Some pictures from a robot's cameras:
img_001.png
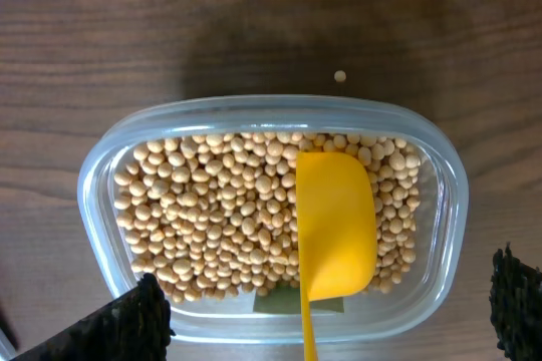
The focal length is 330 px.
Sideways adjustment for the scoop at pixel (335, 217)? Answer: From here, 0.3 in to the right.
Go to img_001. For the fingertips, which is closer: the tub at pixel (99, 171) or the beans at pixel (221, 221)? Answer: the beans
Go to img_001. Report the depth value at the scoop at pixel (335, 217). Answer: Roughly 5.2 in from the viewpoint.
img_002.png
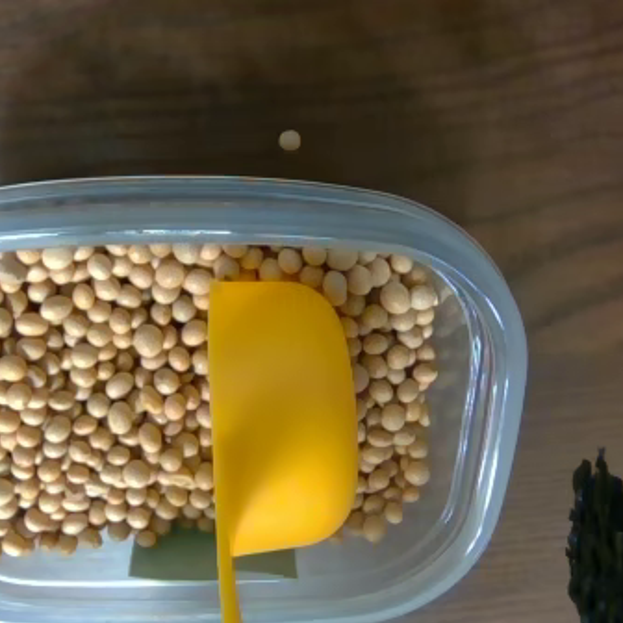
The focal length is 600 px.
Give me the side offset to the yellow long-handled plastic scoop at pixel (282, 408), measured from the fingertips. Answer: 0.3 in to the right, more or less.
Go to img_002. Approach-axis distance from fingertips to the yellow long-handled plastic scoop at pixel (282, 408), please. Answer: Approx. 1.7 in.
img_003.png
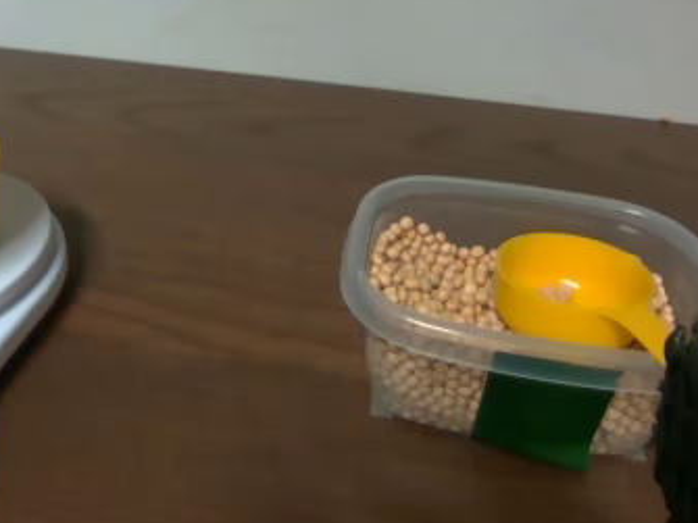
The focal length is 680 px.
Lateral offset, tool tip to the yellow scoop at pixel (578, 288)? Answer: Roughly 4.6 in to the right.
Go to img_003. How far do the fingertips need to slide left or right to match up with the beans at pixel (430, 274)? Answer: About 2.2 in to the right.
